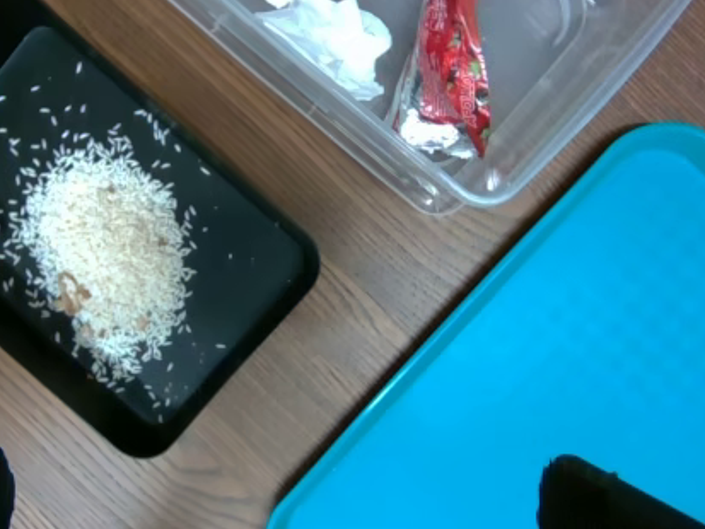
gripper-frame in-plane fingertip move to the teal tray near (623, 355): right: 23.6 centimeters, down: 13.9 centimeters
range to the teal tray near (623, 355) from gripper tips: 36.8 centimeters
